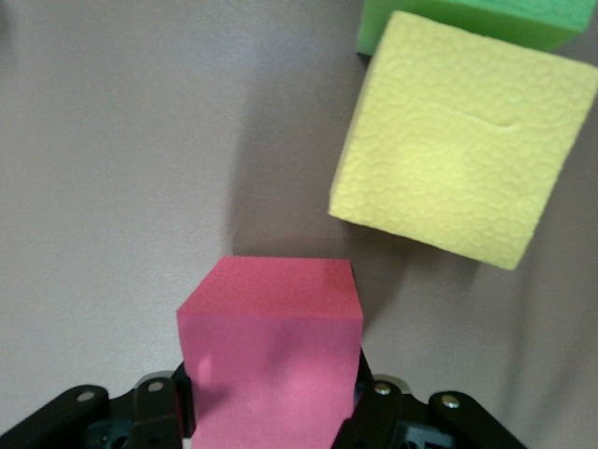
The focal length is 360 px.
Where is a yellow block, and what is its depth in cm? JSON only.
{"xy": [458, 140], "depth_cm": 10.5}
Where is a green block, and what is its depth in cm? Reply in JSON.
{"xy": [467, 22], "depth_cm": 10.3}
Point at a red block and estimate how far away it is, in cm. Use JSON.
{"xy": [272, 347], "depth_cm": 11.4}
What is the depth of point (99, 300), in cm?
18.6
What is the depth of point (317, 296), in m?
0.13
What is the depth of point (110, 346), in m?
0.19
